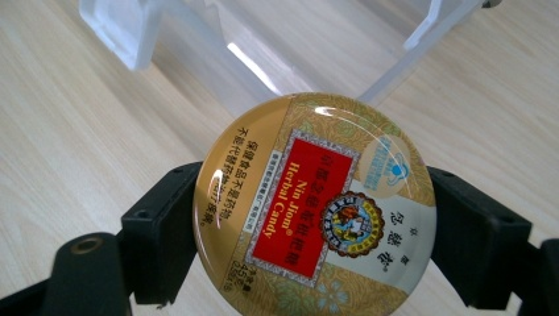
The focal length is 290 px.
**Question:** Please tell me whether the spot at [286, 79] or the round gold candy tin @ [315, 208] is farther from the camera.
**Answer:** I'd go with the spot at [286, 79].

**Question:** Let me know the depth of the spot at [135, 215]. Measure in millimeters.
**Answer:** The depth is 62 millimeters.

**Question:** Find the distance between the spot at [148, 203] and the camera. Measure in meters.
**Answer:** 0.067 meters from the camera.

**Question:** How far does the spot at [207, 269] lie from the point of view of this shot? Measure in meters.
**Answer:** I'd estimate 0.070 meters.

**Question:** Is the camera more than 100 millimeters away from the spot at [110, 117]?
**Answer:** yes

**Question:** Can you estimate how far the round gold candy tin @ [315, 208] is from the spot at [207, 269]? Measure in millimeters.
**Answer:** That's roughly 30 millimeters.

